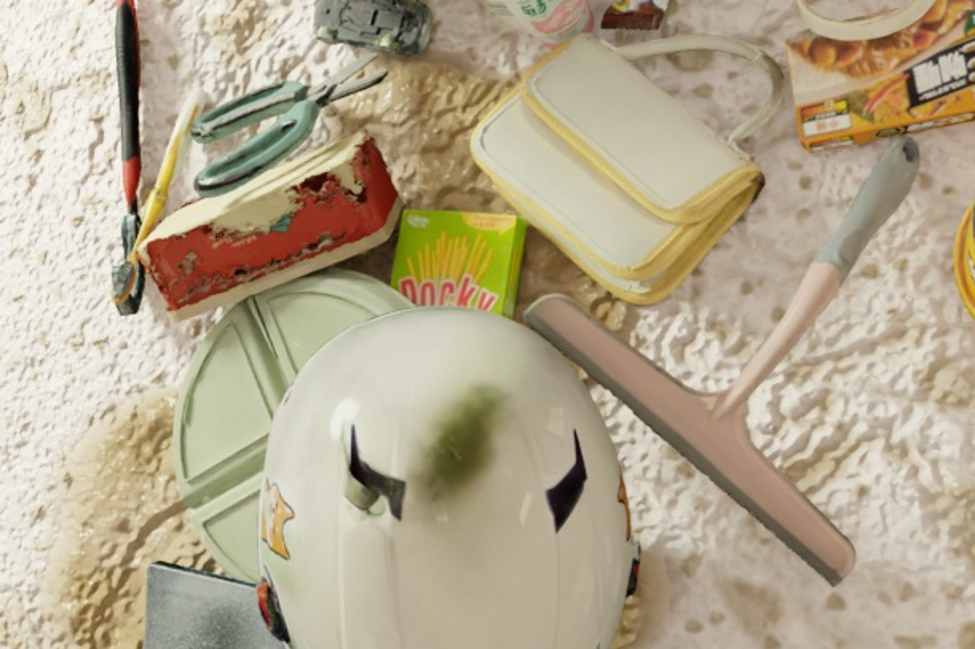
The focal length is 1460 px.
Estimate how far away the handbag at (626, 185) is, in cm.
93.6
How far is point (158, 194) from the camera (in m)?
1.034
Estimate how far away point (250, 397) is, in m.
0.951
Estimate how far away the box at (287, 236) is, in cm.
98.5
